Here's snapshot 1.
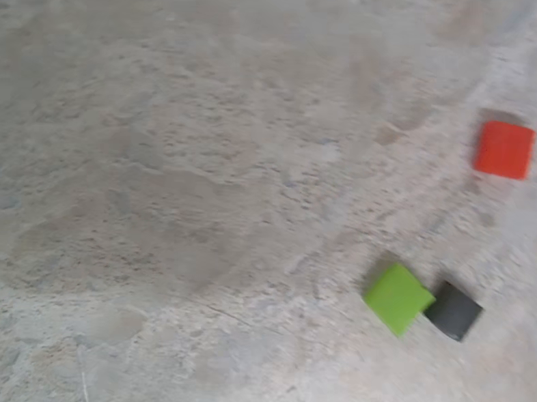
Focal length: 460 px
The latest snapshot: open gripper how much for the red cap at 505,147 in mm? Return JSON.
{"answer_mm": 19}

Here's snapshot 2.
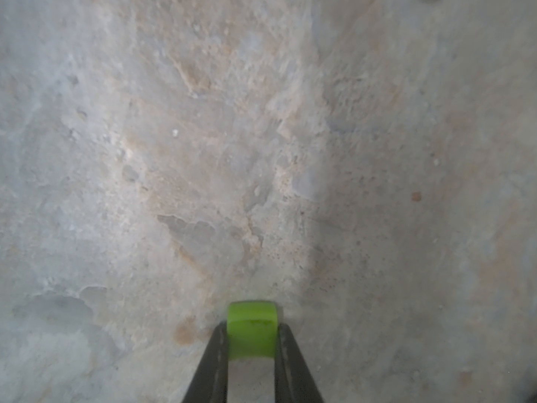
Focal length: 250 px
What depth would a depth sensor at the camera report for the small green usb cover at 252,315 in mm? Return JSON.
{"answer_mm": 88}

